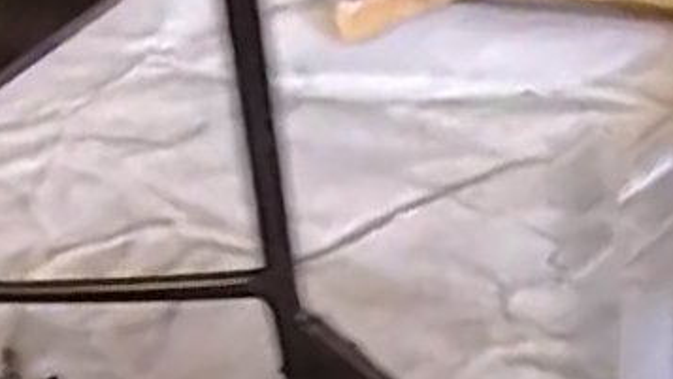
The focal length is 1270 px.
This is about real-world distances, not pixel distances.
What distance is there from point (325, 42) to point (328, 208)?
14.2 cm

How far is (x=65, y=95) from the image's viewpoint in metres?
0.76

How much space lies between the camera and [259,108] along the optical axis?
0.943ft

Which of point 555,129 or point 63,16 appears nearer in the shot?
point 555,129

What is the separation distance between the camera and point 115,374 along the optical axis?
1.986ft

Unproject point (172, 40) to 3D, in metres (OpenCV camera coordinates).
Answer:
(-0.103, -0.094, 0.795)

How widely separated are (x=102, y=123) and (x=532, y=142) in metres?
0.25

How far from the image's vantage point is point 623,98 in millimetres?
734

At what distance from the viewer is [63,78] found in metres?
0.77

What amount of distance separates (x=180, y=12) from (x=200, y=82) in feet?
0.26

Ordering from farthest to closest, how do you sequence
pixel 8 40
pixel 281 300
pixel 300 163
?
pixel 8 40 > pixel 300 163 > pixel 281 300

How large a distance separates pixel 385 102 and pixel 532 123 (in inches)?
3.43

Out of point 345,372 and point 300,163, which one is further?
point 300,163

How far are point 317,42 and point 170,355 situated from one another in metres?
0.24

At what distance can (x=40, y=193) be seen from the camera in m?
0.70

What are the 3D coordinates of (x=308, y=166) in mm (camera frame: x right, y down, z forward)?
(-16, -12, 697)

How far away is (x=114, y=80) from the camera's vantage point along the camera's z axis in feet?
2.51

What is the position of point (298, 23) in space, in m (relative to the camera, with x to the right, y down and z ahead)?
(-0.023, -0.103, 0.787)

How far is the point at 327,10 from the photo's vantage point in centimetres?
80.0

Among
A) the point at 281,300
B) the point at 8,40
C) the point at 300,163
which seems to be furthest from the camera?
the point at 8,40

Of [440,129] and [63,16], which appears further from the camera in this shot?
[63,16]

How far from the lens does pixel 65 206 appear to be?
0.69 meters

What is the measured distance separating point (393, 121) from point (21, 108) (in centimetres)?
22.1
